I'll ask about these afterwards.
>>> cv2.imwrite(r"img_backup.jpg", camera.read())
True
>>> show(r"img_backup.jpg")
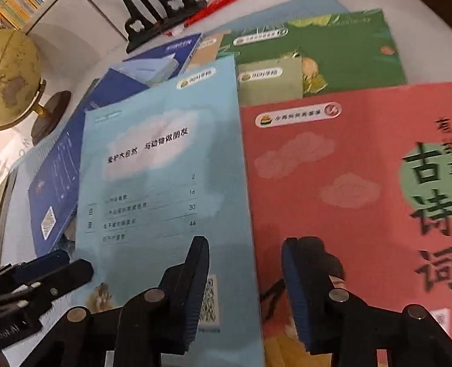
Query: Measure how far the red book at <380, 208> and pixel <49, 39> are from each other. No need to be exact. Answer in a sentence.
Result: The red book at <380, 208> and pixel <49, 39> are 62 centimetres apart.
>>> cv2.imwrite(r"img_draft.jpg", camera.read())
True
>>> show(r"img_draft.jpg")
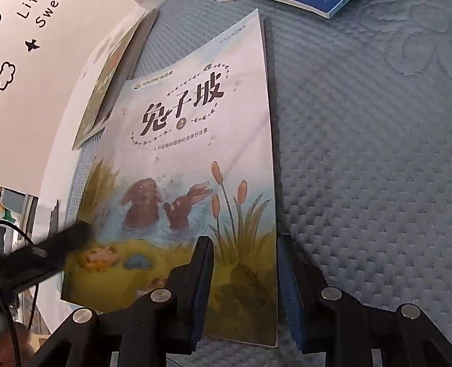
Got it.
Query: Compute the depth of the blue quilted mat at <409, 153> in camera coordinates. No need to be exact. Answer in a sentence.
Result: The blue quilted mat at <409, 153> is at a depth of 9 centimetres.
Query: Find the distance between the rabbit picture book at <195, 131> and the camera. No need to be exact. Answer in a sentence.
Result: The camera sees the rabbit picture book at <195, 131> at a depth of 18 centimetres.
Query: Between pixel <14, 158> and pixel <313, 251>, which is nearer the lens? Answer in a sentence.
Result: Of the two, pixel <313, 251> and pixel <14, 158>, the one nearest the camera is pixel <313, 251>.
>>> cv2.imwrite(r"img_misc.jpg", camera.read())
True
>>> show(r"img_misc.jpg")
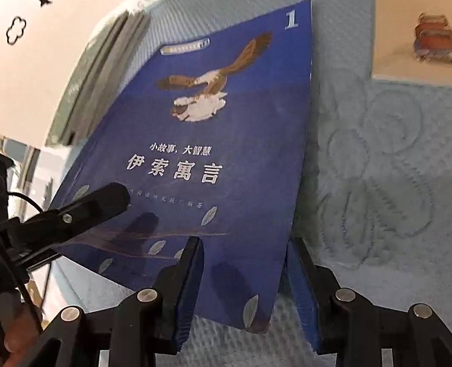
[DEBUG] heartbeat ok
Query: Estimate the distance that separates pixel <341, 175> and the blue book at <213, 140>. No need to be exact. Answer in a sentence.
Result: The distance separating pixel <341, 175> and the blue book at <213, 140> is roughly 9 centimetres.
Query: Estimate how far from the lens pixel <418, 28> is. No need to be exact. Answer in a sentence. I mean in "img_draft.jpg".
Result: The z-distance from the camera to pixel <418, 28> is 10 centimetres.
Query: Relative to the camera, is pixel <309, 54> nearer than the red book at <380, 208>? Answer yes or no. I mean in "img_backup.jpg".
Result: no
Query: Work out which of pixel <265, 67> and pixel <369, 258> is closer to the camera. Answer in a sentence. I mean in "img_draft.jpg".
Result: Pixel <265, 67> and pixel <369, 258> differ in depth, and the closer of them is pixel <369, 258>.
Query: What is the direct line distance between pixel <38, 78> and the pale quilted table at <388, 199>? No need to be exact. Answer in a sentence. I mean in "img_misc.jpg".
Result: The vector from pixel <38, 78> to the pale quilted table at <388, 199> has a length of 179 centimetres.
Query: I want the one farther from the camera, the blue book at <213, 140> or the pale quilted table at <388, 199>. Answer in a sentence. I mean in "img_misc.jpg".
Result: In terms of distance to the camera, between the blue book at <213, 140> and the pale quilted table at <388, 199> the larger belongs to the blue book.
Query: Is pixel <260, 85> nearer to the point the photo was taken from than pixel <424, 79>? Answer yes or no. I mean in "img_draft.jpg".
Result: no
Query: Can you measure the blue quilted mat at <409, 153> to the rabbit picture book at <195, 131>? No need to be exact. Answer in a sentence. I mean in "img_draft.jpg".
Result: In the real scene, the blue quilted mat at <409, 153> and the rabbit picture book at <195, 131> are separated by 14 centimetres, point to point.
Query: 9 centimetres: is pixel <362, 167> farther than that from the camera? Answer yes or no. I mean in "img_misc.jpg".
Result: yes
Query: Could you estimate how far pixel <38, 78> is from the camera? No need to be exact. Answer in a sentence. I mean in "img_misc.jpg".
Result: The depth of pixel <38, 78> is 123 centimetres.
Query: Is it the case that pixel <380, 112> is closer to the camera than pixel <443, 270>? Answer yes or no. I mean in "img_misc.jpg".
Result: no
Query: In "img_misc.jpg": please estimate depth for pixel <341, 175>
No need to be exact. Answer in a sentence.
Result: Pixel <341, 175> sits 13 centimetres from the camera.
